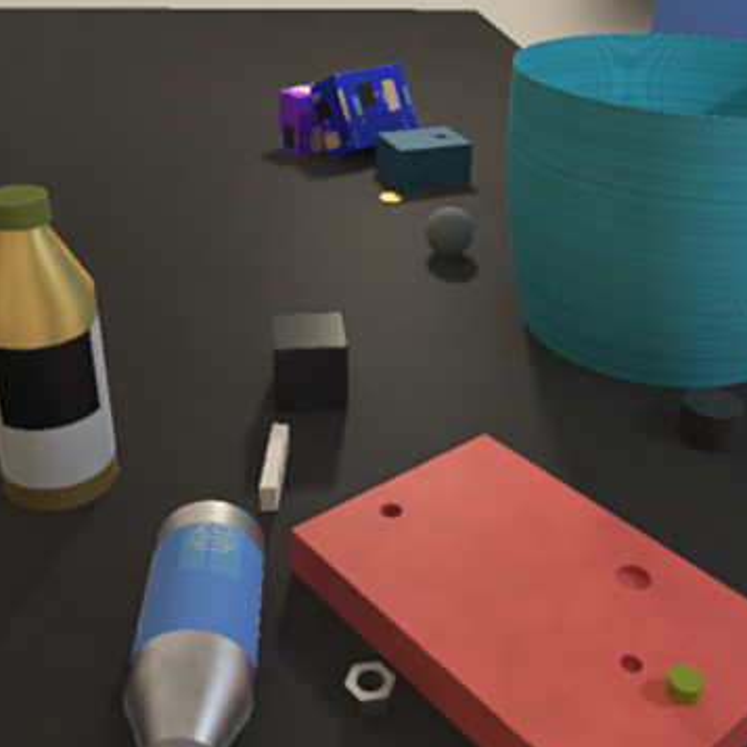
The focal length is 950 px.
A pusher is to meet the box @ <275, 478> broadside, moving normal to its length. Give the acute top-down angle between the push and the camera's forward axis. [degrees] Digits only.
88
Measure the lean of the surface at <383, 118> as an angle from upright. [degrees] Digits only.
28
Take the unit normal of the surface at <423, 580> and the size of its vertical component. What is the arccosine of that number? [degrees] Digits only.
0
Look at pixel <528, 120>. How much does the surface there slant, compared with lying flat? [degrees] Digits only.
89
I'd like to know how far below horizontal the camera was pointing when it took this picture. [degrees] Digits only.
31
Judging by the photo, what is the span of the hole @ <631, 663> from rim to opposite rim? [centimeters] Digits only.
1
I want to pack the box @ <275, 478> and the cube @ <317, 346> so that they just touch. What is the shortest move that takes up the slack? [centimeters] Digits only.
4
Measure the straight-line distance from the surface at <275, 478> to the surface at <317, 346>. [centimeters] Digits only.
10
